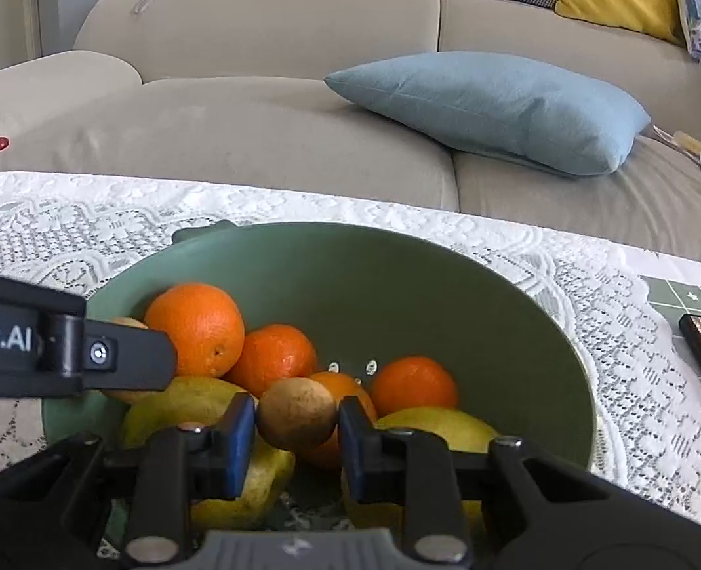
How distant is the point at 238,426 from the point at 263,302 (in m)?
0.145

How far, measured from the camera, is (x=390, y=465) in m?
0.094

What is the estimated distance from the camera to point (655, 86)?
102.4 cm

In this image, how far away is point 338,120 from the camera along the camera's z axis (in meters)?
0.702

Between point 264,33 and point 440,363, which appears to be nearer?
point 440,363

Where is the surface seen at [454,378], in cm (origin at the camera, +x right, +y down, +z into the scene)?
(5.1, 4.5, 23.5)

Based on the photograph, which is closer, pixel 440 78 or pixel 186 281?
pixel 186 281

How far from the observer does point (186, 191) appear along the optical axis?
0.480 metres

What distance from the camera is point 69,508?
0.058m

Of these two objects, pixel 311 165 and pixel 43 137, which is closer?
pixel 311 165

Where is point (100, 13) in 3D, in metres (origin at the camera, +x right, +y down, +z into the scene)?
(-0.682, -0.775, 1.099)

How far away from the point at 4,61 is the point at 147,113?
2.405 m

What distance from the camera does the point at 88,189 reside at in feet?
1.562

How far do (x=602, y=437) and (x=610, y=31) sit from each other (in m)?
1.188

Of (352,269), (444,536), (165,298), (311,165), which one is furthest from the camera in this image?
(311,165)

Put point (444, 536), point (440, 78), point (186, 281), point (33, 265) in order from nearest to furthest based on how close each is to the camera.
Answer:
point (444, 536)
point (186, 281)
point (33, 265)
point (440, 78)

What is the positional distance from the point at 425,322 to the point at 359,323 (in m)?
0.037

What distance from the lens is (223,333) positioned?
0.203 metres

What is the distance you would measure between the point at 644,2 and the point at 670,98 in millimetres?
263

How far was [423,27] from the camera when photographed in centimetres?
106.3

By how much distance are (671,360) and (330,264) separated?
0.271 m

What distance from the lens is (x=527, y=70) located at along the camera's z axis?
0.638 meters

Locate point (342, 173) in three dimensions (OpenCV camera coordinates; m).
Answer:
(-0.008, -0.130, 0.567)
